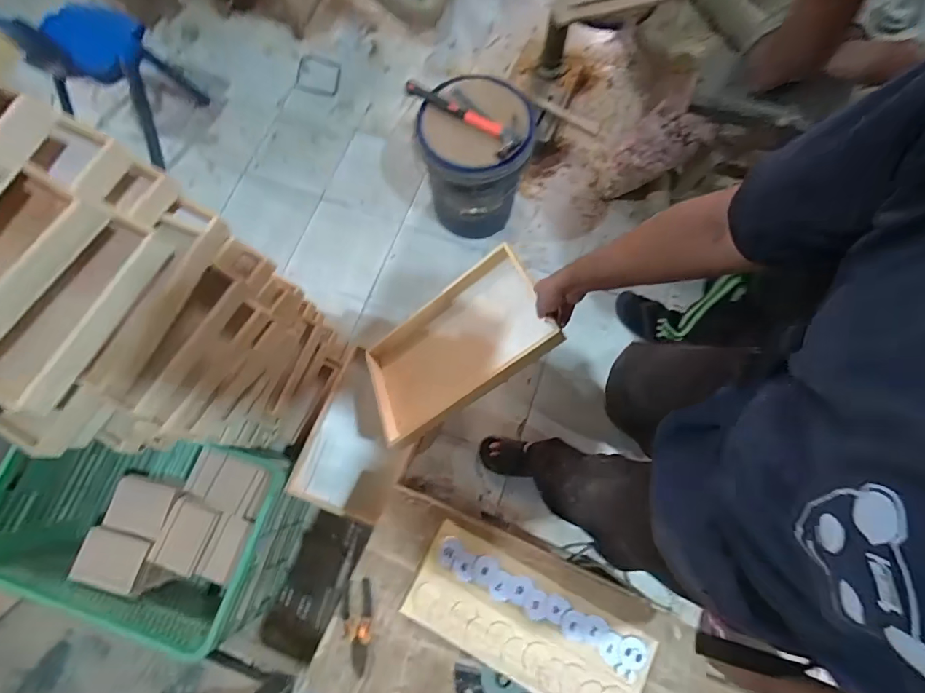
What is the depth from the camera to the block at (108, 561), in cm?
101.4
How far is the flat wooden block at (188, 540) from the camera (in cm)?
102.0
